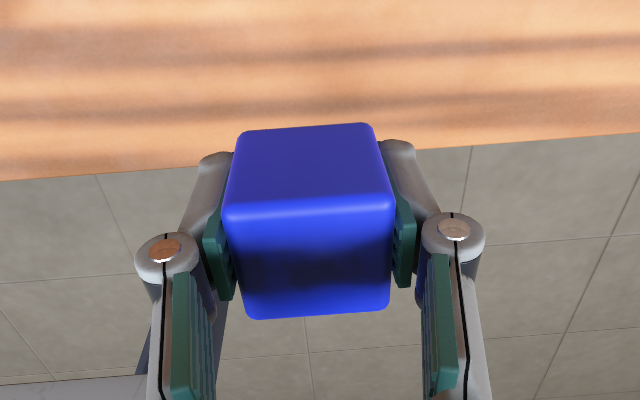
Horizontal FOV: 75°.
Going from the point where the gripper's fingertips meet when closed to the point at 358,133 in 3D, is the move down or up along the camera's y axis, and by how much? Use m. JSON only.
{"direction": "up", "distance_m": 0.020}

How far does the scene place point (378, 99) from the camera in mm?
265

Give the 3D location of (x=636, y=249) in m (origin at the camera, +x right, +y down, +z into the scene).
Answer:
(1.242, 0.194, 1.649)

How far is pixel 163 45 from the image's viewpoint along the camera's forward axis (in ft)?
0.79

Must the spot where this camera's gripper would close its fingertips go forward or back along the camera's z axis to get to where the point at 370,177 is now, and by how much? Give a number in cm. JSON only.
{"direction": "back", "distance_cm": 2.6}

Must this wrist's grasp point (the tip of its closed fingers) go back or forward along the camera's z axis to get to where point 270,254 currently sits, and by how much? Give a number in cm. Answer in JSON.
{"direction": "back", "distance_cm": 2.5}

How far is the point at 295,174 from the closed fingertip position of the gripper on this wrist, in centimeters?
2.4

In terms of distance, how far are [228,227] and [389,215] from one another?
0.04m

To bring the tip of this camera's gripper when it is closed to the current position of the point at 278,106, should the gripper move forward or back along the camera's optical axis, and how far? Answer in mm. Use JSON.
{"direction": "forward", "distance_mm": 128}

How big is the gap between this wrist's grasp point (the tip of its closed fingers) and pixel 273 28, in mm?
141

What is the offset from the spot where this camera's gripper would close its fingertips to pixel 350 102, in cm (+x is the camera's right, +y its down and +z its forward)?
(2.3, -6.1, 12.9)

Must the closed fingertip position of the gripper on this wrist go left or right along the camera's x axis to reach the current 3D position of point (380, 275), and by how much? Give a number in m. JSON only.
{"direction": "right", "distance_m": 0.020}

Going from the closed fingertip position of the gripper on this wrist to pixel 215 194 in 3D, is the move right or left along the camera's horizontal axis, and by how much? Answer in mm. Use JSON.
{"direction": "left", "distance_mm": 26}

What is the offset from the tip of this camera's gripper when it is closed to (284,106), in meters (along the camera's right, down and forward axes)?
(-0.019, -0.059, 0.128)

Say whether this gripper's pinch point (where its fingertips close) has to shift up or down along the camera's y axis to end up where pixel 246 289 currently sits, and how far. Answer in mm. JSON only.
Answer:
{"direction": "down", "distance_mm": 26}

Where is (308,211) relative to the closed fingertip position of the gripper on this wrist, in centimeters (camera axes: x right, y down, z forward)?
(0.0, 0.3, -3.3)

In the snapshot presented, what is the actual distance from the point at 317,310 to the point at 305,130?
0.183 ft

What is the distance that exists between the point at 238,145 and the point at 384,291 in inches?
2.44

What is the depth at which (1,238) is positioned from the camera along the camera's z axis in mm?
1462

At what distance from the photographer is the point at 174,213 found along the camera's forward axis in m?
1.43
